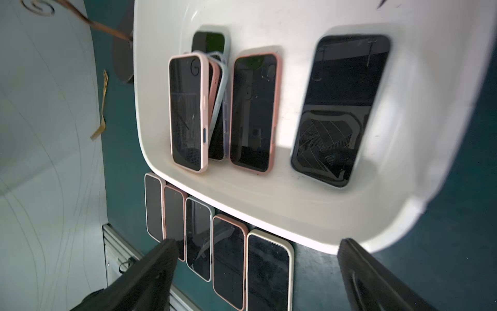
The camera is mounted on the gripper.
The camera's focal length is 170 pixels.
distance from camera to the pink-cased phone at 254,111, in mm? 246 mm
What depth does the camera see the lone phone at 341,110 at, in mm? 193 mm
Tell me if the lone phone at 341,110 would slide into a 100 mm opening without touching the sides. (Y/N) Y
